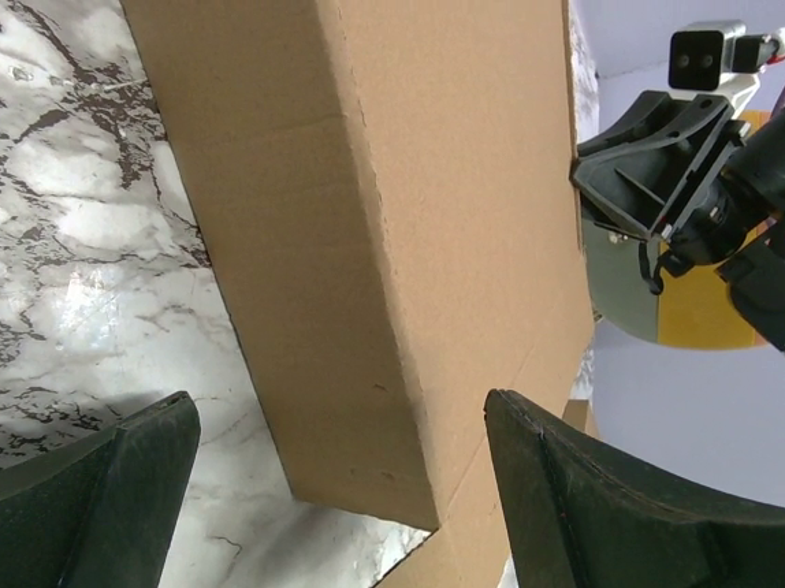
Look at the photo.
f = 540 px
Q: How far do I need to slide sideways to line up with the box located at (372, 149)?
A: right by 0.3 inches
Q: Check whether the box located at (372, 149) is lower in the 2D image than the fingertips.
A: no
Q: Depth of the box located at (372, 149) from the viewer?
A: 5.1 inches
